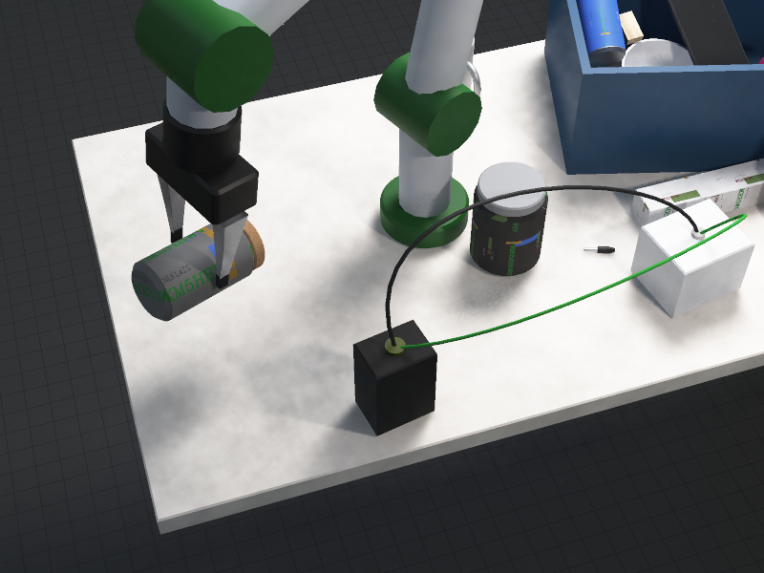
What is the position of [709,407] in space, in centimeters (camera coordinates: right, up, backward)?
(61.5, -22.7, -223.2)

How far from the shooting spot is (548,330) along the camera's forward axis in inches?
55.25

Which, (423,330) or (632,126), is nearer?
(423,330)

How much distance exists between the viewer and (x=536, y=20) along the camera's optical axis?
300.2 cm

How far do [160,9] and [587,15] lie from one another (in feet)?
2.250

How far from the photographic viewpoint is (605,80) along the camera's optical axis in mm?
1454

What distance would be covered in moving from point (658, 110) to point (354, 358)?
52.9 centimetres

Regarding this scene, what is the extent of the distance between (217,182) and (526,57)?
2.455 feet

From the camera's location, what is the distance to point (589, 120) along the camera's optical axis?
1503mm

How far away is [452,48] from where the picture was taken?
1296mm

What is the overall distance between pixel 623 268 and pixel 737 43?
1.223ft

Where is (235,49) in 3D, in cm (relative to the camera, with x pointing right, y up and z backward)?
(-12.7, 20.5, -102.5)

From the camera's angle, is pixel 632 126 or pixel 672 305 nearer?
pixel 672 305

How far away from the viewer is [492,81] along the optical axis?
1699 millimetres

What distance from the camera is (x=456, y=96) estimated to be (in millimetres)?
1325

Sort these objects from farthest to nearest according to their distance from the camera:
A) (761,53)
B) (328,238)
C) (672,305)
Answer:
1. (761,53)
2. (328,238)
3. (672,305)

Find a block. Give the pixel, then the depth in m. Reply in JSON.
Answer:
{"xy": [630, 28], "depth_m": 1.602}

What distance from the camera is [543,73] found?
171.1 centimetres
